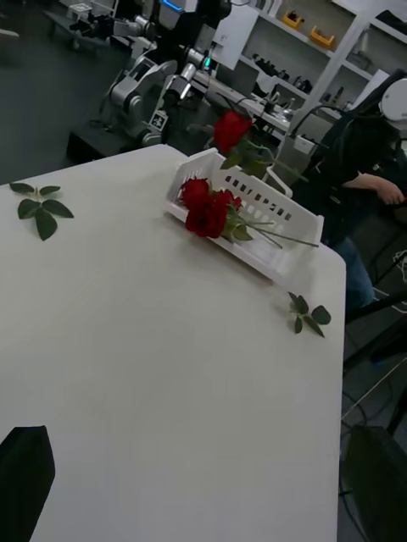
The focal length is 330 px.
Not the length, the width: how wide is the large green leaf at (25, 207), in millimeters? approx. 30 mm
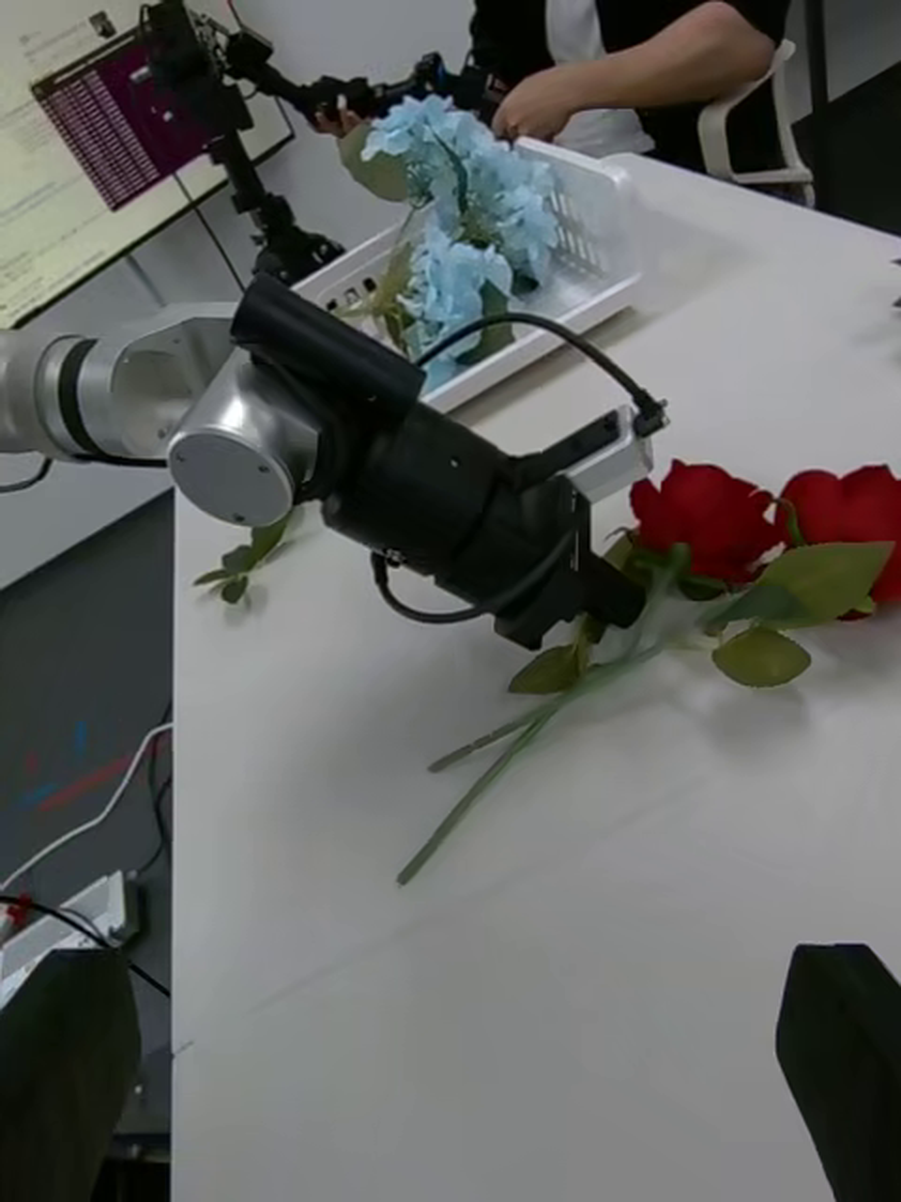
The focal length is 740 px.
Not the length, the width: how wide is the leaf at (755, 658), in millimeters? approx. 37 mm
